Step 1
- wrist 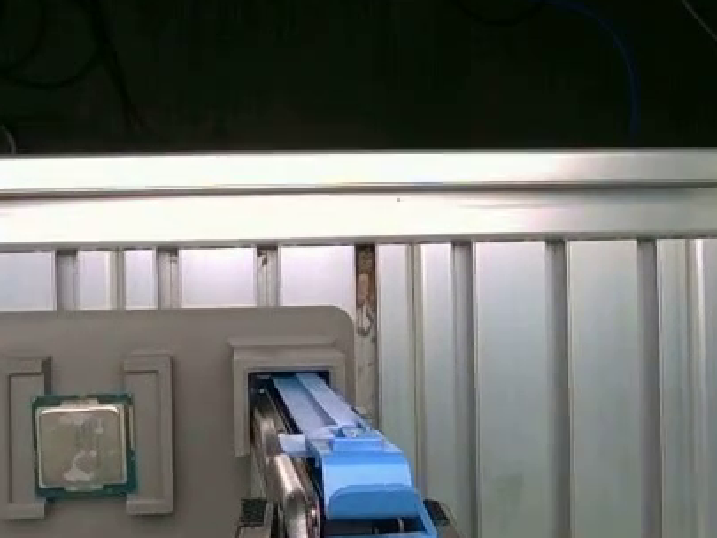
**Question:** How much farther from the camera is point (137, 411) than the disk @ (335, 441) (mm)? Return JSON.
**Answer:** {"answer_mm": 111}

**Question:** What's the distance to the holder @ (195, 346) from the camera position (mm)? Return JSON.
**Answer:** {"answer_mm": 269}

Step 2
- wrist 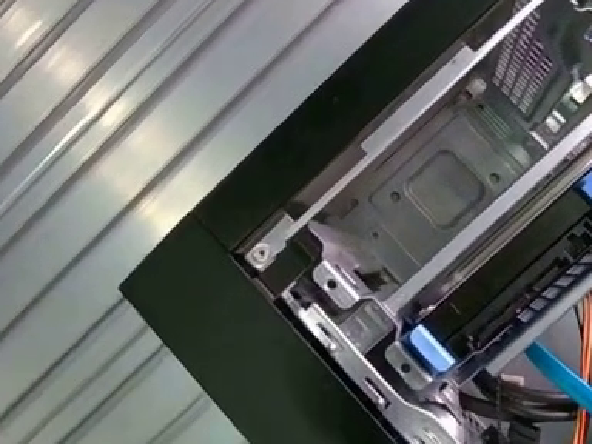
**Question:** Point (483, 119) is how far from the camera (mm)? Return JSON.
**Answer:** {"answer_mm": 345}

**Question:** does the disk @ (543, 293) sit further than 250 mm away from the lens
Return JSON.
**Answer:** {"answer": false}

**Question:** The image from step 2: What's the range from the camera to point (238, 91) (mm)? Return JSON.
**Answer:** {"answer_mm": 385}

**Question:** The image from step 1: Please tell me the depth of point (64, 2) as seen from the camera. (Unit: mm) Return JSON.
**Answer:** {"answer_mm": 1060}

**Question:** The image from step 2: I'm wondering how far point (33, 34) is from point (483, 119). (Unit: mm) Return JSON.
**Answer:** {"answer_mm": 291}

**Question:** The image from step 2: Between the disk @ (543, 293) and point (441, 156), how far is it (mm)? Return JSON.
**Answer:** {"answer_mm": 168}

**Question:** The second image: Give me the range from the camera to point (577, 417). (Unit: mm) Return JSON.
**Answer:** {"answer_mm": 256}

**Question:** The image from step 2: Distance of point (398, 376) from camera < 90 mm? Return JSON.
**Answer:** {"answer": false}

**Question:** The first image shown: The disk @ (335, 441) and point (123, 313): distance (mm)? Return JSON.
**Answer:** {"answer_mm": 148}

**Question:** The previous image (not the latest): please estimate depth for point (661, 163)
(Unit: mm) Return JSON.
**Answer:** {"answer_mm": 303}

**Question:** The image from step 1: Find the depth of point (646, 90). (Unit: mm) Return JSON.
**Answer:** {"answer_mm": 1208}

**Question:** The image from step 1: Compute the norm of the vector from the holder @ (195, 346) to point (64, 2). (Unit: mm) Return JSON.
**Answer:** {"answer_mm": 995}

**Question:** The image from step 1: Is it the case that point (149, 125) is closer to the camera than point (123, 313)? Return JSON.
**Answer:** {"answer": false}

